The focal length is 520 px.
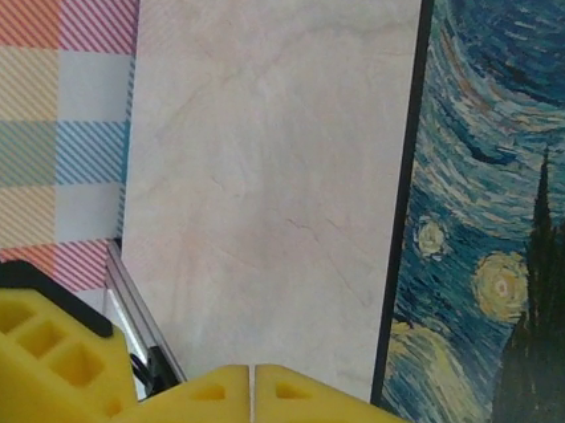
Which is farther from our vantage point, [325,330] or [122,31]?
[122,31]

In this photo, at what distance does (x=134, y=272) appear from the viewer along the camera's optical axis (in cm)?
63.3

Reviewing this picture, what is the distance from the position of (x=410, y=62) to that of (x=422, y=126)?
124mm

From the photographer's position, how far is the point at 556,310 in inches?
4.22

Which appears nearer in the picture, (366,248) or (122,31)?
(366,248)

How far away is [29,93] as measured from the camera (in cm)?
59.2

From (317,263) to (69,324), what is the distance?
0.661ft

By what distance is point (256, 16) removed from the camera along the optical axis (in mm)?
355

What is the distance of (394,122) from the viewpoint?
0.256m

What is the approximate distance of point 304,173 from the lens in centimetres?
32.1

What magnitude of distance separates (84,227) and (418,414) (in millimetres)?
648

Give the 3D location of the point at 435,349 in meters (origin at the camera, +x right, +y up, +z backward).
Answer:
(0.038, -0.034, -0.134)

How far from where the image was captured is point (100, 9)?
59.2 centimetres

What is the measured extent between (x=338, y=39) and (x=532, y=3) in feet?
0.618

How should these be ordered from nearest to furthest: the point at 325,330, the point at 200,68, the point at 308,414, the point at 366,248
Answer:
the point at 308,414 < the point at 366,248 < the point at 325,330 < the point at 200,68

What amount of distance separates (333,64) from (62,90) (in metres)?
0.440

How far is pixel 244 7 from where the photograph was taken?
0.368 meters

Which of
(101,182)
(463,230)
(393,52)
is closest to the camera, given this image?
(463,230)

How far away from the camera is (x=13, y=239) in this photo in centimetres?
66.1

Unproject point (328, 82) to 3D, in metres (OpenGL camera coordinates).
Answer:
(0.026, 0.073, -0.296)

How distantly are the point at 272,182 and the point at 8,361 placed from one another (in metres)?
0.248

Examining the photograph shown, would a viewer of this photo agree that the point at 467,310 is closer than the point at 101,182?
Yes

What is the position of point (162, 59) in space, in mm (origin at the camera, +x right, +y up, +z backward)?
(-120, 153, -510)
